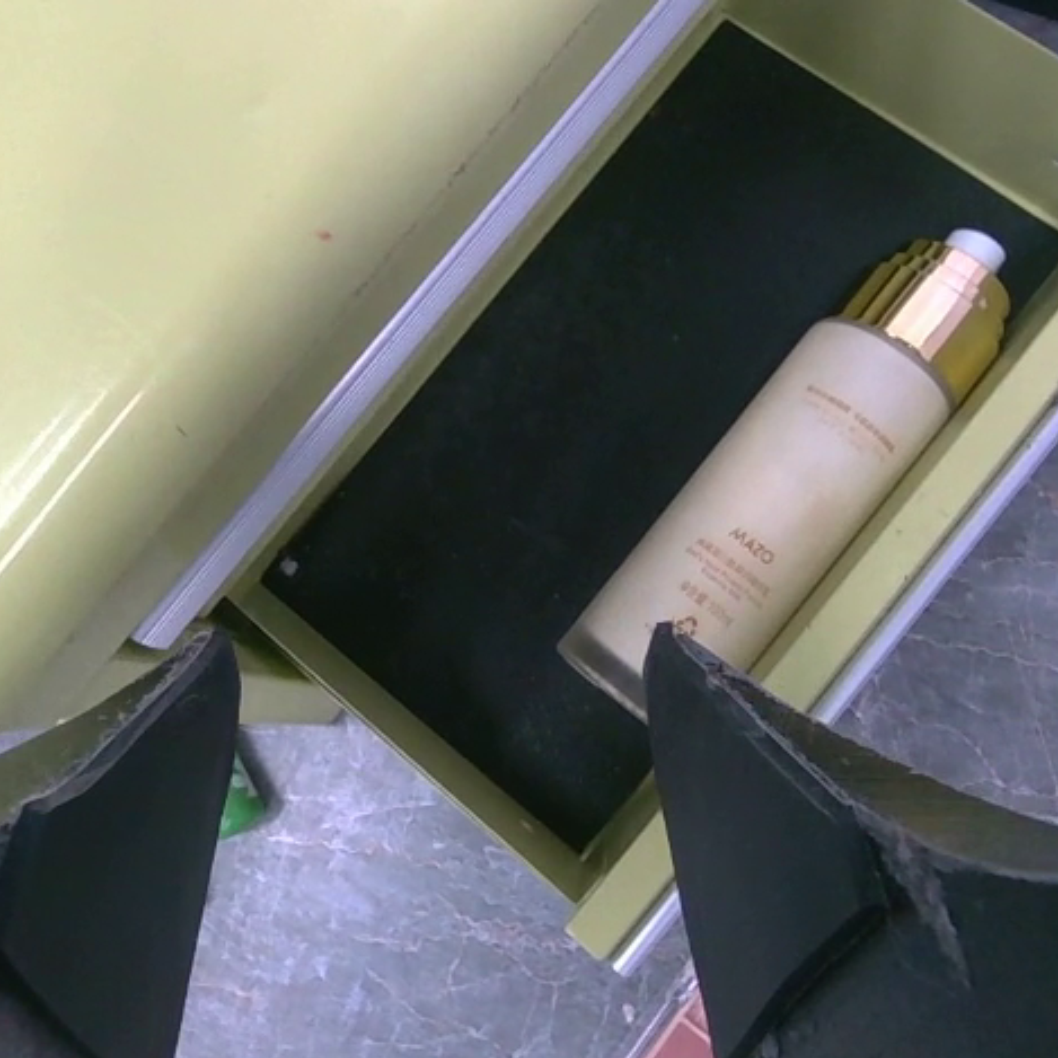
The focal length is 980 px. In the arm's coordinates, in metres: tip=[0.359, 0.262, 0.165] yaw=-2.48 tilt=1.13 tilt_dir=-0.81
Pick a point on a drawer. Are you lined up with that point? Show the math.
Drawer: pixel (790, 134)
Spot straight below the gripper: (544, 710)
Offset right in the image ≈ 0.080 m
Offset up in the image ≈ 0.172 m
Image right, in the arm's axes = (cos(yaw), sin(yaw)) = (cos(-2.48), sin(-2.48)) = (-0.789, -0.614)
Image up, in the arm's axes = (-sin(yaw), cos(yaw)) = (0.614, -0.789)
Move = offset right × image right + offset up × image up = 0.080 × (-0.789, -0.614) + 0.172 × (0.614, -0.789) = (0.042, -0.185) m
New position = tip + move = (0.359, 0.262) + (0.042, -0.185) = (0.401, 0.077) m
Distance to move = √(0.042² + (-0.185)²) = 0.190 m
Lined up (within 0.02 m)? 0.190 ≥ 0.02, so no
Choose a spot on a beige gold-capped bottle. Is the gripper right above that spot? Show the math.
Beige gold-capped bottle: pixel (865, 393)
Spot straight below the gripper: (544, 710)
Offset right in the image ≈ 0.086 m
Offset up in the image ≈ 0.074 m
Image right, in the arm's axes = (cos(yaw), sin(yaw)) = (cos(-2.48), sin(-2.48)) = (-0.789, -0.614)
Image up, in the arm's axes = (-sin(yaw), cos(yaw)) = (0.614, -0.789)
Move = offset right × image right + offset up × image up = 0.086 × (-0.789, -0.614) + 0.074 × (0.614, -0.789) = (-0.022, -0.111) m
New position = tip + move = (0.359, 0.262) + (-0.022, -0.111) = (0.337, 0.151) m
Distance to move = √((-0.022)² + (-0.111)²) = 0.113 m
Lined up (within 0.02 m)? 0.113 ≥ 0.02, so no
